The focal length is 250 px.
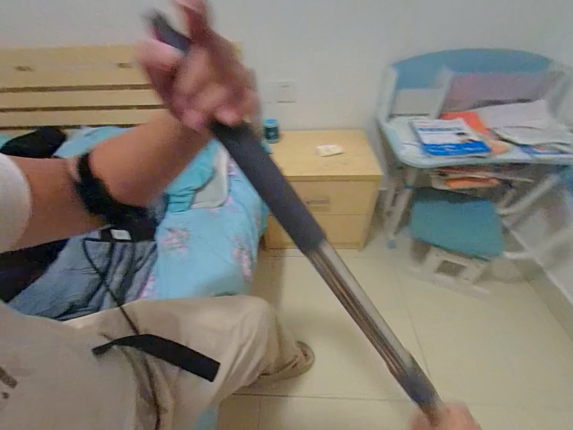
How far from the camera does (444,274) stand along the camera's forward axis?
105.5 cm

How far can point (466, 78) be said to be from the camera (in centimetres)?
100.8

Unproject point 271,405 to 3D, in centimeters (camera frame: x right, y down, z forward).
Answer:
(-5.0, 64.8, 85.0)

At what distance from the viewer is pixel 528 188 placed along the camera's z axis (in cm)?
95.6

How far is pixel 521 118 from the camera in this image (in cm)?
100.0

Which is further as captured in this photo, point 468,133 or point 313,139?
point 313,139

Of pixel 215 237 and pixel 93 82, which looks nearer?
pixel 93 82

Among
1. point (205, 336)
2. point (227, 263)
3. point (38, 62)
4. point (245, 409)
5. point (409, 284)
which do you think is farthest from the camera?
point (409, 284)

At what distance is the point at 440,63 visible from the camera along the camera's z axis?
991mm

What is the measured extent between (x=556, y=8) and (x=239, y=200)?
4.163 feet

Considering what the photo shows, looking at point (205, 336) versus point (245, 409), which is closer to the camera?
point (205, 336)

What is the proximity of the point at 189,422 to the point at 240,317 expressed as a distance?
177 millimetres

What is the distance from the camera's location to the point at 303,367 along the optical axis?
2.825 ft

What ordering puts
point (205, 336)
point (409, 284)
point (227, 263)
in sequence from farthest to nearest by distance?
point (409, 284)
point (227, 263)
point (205, 336)

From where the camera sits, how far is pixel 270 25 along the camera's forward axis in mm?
1080

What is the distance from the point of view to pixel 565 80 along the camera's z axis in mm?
901

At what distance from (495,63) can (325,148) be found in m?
0.71

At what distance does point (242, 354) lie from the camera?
0.50m

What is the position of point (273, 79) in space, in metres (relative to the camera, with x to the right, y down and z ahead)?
(-0.059, -0.609, 1.127)

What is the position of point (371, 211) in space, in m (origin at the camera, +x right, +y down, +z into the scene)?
(0.369, -0.016, 1.082)

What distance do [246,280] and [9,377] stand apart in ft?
1.80

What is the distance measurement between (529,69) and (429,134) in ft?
1.44

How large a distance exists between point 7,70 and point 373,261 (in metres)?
1.32
